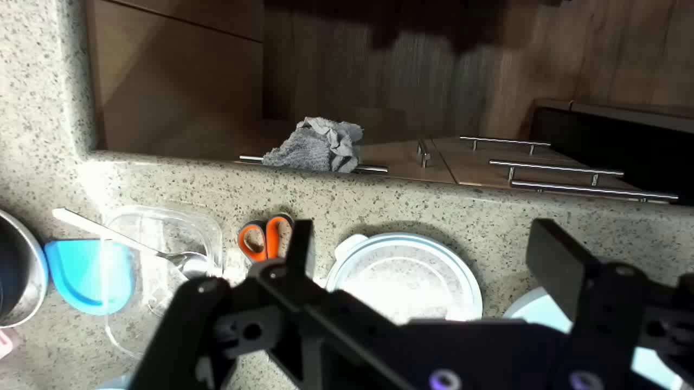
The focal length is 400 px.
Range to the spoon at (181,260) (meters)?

Around 0.502m.

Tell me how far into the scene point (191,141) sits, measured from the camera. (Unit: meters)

Around 0.774m.

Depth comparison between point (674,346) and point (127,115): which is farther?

Point (127,115).

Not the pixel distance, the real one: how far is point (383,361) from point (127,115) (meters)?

Around 0.618m.

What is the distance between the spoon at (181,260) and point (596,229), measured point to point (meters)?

Around 0.490m.

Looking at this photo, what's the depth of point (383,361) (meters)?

Around 0.074m.

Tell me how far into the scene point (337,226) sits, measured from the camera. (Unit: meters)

Around 0.470m.

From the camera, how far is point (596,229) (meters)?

Around 0.439m.

